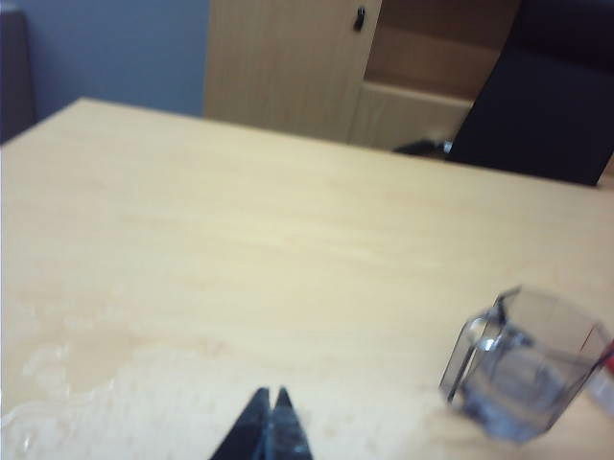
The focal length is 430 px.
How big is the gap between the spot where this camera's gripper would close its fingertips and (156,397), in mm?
261

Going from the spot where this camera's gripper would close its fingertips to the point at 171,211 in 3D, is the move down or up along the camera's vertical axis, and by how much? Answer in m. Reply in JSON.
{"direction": "up", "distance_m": 0.063}

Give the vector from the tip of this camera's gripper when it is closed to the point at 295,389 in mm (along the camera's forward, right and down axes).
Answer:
(253, -6, 89)

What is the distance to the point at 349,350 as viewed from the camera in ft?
1.31

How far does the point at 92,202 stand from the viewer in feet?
1.76

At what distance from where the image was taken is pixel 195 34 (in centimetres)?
180.8

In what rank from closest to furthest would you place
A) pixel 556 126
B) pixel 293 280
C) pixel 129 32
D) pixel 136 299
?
pixel 136 299 → pixel 293 280 → pixel 556 126 → pixel 129 32

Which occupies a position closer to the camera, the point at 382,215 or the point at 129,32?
the point at 382,215

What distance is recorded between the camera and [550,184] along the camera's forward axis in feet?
3.20

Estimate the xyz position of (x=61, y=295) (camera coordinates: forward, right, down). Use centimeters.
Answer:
(38.9, -22.5, 5.7)

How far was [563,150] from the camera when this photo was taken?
50.07 inches

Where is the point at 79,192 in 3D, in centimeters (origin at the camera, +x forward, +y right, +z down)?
(54.9, -29.6, -4.9)

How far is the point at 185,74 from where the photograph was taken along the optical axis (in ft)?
6.19

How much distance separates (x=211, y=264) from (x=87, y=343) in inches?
5.98

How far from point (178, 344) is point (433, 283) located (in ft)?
1.00

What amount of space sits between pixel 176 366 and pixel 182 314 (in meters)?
0.06

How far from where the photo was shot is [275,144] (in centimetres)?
84.9

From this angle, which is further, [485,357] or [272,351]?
[272,351]

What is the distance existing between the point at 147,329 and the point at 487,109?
119.2 centimetres

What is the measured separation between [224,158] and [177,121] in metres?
0.19

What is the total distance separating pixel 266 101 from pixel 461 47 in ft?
2.73

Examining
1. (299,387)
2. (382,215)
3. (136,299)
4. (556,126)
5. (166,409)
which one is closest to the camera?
(166,409)

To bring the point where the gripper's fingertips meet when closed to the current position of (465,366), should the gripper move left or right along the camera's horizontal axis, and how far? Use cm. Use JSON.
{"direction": "right", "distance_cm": 11.6}

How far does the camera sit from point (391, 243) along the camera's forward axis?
1.946 feet

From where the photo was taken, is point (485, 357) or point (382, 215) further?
point (382, 215)

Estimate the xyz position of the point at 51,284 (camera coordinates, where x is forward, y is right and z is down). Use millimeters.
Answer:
(398, -240, 48)

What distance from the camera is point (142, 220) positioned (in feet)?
1.71
